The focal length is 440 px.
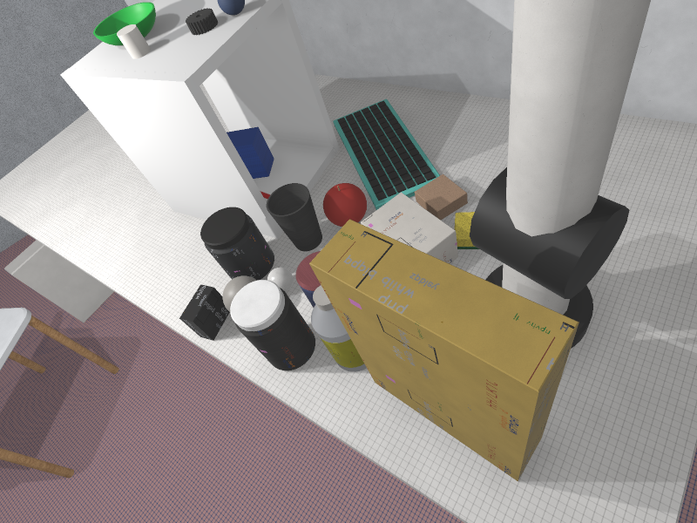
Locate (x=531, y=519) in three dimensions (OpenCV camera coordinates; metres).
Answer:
(0.194, 0.275, 0.464)

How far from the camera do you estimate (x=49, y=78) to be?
2.179 meters

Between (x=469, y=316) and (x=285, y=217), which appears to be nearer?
(x=469, y=316)

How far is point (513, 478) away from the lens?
0.490m

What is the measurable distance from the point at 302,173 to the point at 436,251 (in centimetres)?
36.9

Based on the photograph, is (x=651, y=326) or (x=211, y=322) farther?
(x=211, y=322)

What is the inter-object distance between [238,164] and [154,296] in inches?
12.29

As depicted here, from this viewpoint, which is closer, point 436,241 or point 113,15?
point 436,241

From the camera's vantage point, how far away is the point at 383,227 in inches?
26.50

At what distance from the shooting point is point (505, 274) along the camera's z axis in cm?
52.2

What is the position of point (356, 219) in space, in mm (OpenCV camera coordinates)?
(14, -73, 750)

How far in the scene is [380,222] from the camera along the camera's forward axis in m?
0.681

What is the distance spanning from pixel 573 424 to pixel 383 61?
820mm

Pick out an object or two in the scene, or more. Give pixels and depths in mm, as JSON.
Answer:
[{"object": "jar", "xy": [273, 324], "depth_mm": 550}, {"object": "box", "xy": [206, 312], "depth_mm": 684}, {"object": "gear", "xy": [201, 21], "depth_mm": 634}, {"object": "bowl", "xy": [125, 19], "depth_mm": 725}]

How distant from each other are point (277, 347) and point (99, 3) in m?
2.375

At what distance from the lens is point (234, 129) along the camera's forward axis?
3.327ft

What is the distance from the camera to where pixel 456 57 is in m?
0.875

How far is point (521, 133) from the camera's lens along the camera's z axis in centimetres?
34.8
